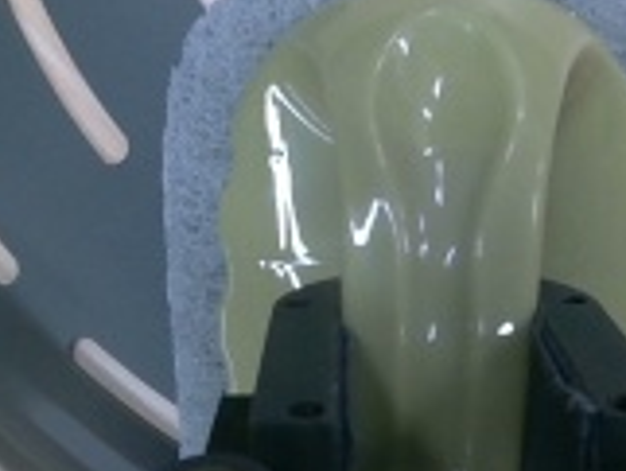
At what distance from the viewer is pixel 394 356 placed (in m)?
0.093

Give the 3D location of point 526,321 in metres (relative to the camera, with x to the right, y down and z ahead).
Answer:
(0.024, 0.009, 0.092)

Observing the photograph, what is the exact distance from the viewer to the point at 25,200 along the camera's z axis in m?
0.206

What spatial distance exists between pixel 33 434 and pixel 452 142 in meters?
0.154

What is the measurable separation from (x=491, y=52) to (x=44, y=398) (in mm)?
154

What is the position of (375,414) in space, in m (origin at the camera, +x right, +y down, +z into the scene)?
(0.007, 0.020, 0.093)

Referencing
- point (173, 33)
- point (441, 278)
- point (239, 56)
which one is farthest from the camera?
point (173, 33)

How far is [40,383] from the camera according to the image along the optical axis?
207mm

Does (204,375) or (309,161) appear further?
(204,375)

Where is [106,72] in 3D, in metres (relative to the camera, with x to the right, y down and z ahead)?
(-0.047, -0.037, 0.200)

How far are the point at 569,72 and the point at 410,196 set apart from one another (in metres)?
0.025

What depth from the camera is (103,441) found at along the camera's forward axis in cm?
20.5

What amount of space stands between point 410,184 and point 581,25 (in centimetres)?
3.1

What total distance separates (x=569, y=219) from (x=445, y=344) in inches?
1.10

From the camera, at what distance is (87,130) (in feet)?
0.661

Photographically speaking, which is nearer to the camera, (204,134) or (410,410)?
(410,410)

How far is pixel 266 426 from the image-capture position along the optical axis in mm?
74

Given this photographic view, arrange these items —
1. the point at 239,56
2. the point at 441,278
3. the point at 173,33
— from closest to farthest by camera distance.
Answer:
the point at 441,278
the point at 239,56
the point at 173,33

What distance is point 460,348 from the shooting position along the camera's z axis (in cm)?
9.1

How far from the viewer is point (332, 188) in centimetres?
10.4

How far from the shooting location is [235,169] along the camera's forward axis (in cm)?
11.3

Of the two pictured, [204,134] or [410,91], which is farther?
[204,134]

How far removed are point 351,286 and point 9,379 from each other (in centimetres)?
14.1
